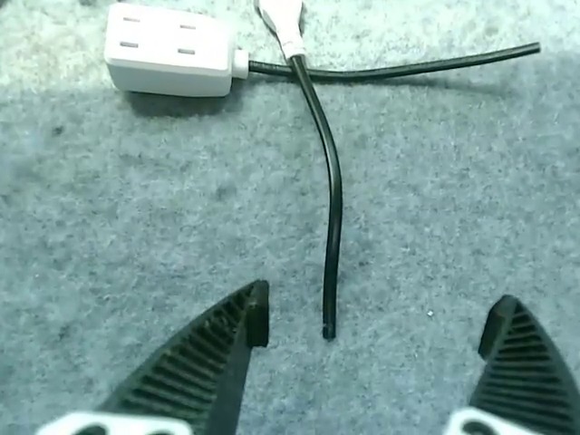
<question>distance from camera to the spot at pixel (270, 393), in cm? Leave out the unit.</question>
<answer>15.3</answer>
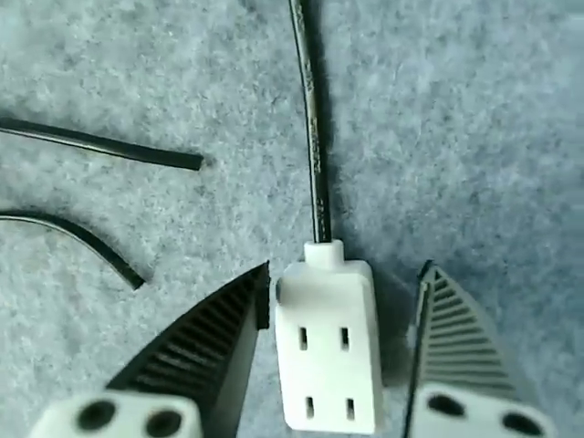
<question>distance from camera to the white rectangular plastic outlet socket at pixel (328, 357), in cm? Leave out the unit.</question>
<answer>12.3</answer>
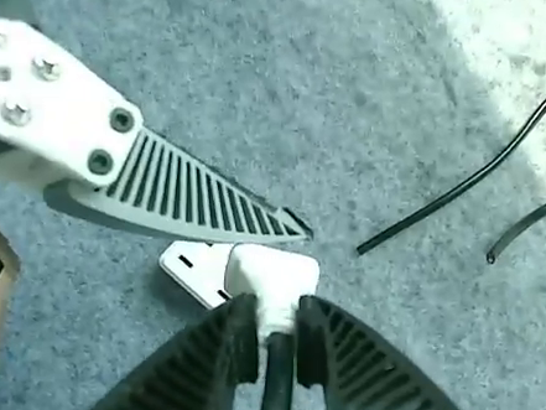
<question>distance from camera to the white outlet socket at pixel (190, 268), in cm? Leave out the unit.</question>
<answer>23.8</answer>
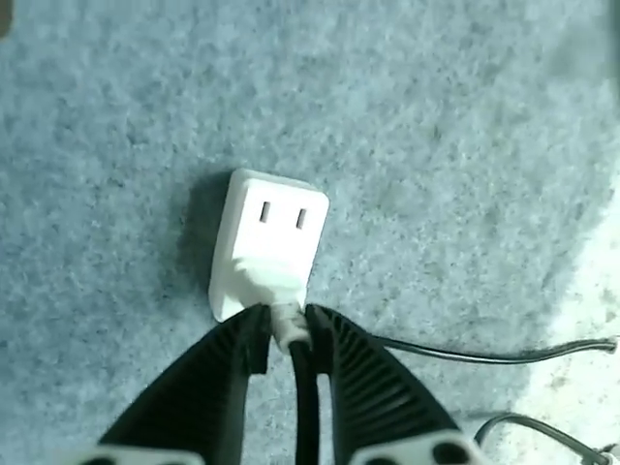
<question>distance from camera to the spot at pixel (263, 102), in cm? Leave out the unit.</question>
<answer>10.6</answer>
